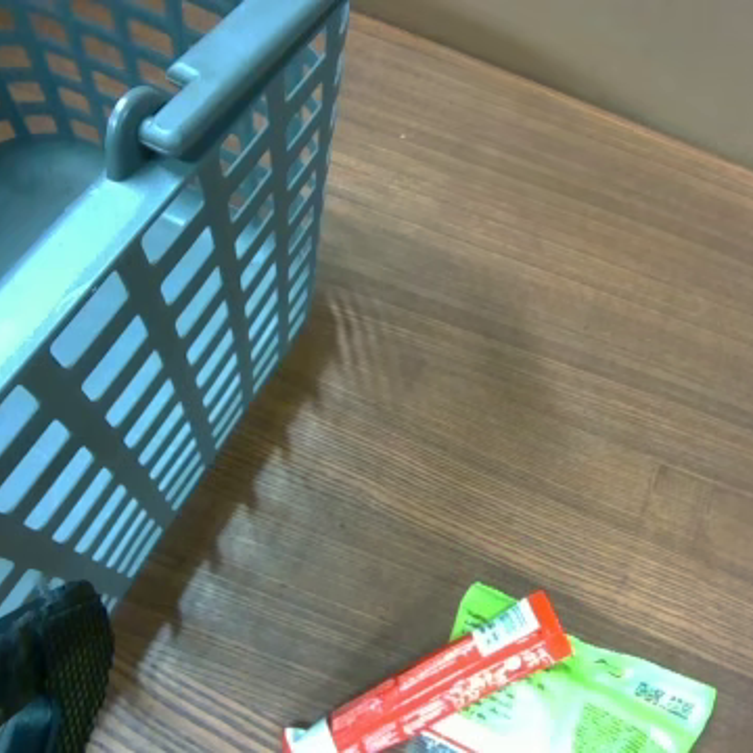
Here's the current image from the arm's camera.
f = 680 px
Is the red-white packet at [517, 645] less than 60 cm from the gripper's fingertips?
yes
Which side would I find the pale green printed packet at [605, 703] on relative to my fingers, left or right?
right
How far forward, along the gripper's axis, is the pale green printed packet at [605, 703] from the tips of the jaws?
167 mm
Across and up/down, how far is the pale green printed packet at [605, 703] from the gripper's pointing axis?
right by 80 mm, then down by 231 mm
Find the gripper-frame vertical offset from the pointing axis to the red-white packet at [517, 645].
down by 198 mm
